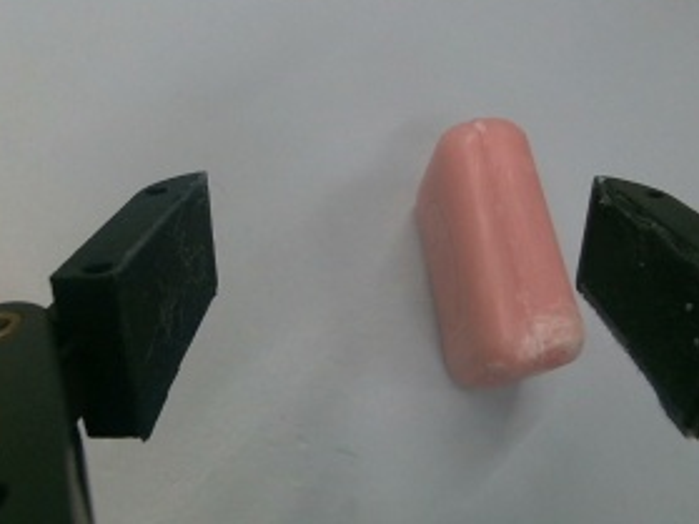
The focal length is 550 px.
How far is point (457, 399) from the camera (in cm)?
18.6
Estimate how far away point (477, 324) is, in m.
0.151
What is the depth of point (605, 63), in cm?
24.9
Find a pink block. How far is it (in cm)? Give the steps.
Pixel: (497, 262)
Edge pixels: (452, 128), (523, 377)
Apparent span = sqrt((523 - 452)**2 + (377 - 128)**2) = 259 px
Actual span ~ 7.6 cm
Distance = focal length * actual span / apparent span = 550 * 7.6 / 259 = 16.1 cm
